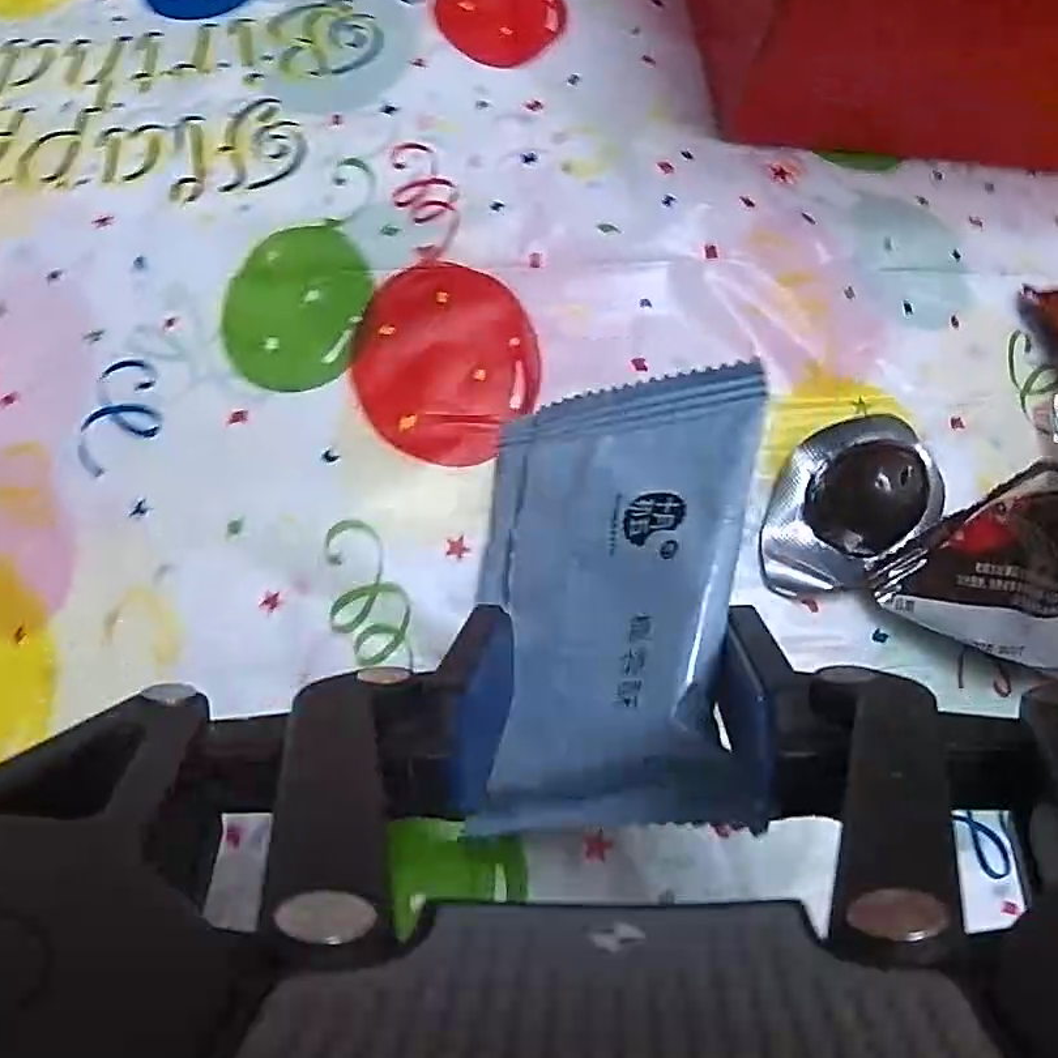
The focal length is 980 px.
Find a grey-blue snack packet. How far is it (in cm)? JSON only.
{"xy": [621, 495], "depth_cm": 15.7}
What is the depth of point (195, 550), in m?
0.181
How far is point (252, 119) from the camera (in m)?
0.233
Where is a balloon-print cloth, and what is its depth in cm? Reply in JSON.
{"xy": [250, 124], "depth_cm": 23.2}
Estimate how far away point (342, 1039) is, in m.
0.048
